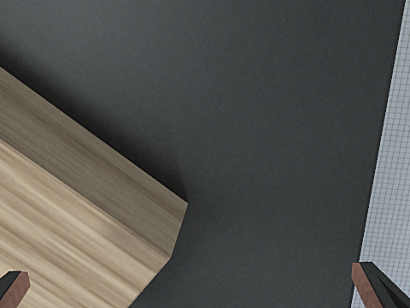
Is the spot at pixel (358, 192) further away from the camera than the spot at pixel (113, 287)?
a. Yes
b. No
Answer: a. Yes
Is the distance from the camera to the spot at pixel (258, 206) smaller than the distance from the camera to the block seen at (45, 197)?
a. Yes
b. No
Answer: b. No
So how far away from us is the spot at pixel (7, 139) in this picture?
a. 13.5 centimeters
b. 6.7 centimeters
c. 27.2 centimeters
d. 54.8 centimeters
Answer: a. 13.5 centimeters
distance from the spot at pixel (265, 172) to the block seen at (45, 197)?
a. 3.0 centimeters
b. 4.9 centimeters
c. 8.1 centimeters
d. 1.9 centimeters
Answer: c. 8.1 centimeters
Guess how far the spot at pixel (374, 127) is from the lens.
a. 16.2 centimeters
b. 23.3 centimeters
Answer: a. 16.2 centimeters
Can you estimate how far the spot at pixel (358, 192) is from the spot at pixel (113, 287)?
a. 4.9 centimeters
b. 39.6 centimeters
c. 19.7 centimeters
d. 9.8 centimeters
Answer: d. 9.8 centimeters
Tell me how far into the scene the spot at pixel (265, 172) sits, measured from the camera.
a. 32.6 centimeters
b. 17.2 centimeters
Answer: b. 17.2 centimeters
